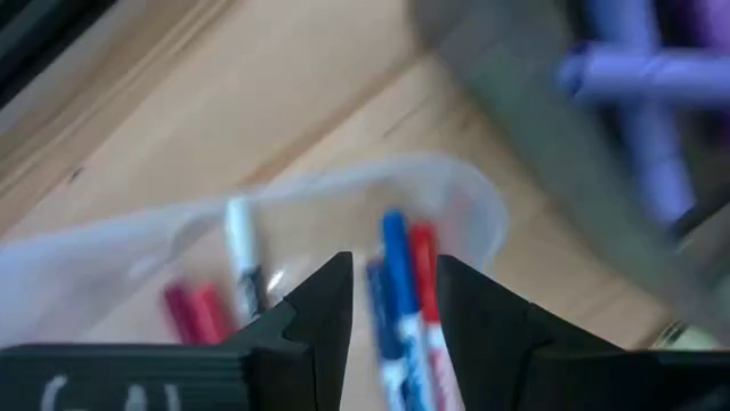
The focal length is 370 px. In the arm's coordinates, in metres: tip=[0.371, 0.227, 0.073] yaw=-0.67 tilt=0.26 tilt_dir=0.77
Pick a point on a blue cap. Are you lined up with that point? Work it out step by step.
Blue cap: at (399, 263)
Where the gripper would land: (388, 244)
Offset right in the image: about 0.005 m
Offset up in the image: about -0.008 m
Image right, in the arm's axes = (cos(yaw), sin(yaw)) = (cos(-0.67), sin(-0.67)) = (0.784, -0.621)
Image up, in the arm's axes = (-sin(yaw), cos(yaw)) = (0.621, 0.784)
Move = offset right * image right + offset up * image up = 0.005 * (0.784, -0.621) + (-0.008) * (0.621, 0.784) = (-0.001, -0.009) m
Goal = tip + move = (0.371, 0.227) + (-0.001, -0.009) = (0.370, 0.218) m
Distance to move = sqrt((-0.001)^2 + (-0.009)^2) = 0.009 m
Lined up (within 0.02 m)? 0.009 < 0.02, so yes
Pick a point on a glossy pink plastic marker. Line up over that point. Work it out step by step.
Glossy pink plastic marker: at (422, 234)
Where the gripper would land: (388, 244)
Offset right in the image: about 0.015 m
Offset up in the image: about 0.003 m
Image right, in the arm's axes = (cos(yaw), sin(yaw)) = (cos(-0.67), sin(-0.67)) = (0.784, -0.621)
Image up, in the arm's axes = (-sin(yaw), cos(yaw)) = (0.621, 0.784)
Move = offset right * image right + offset up * image up = 0.015 * (0.784, -0.621) + 0.003 * (0.621, 0.784) = (0.014, -0.007) m
Goal = tip + move = (0.371, 0.227) + (0.014, -0.007) = (0.385, 0.220) m
Distance to move = sqrt(0.014^2 + (-0.007)^2) = 0.016 m
Already lined up (within 0.02 m)? 0.016 < 0.02, so yes
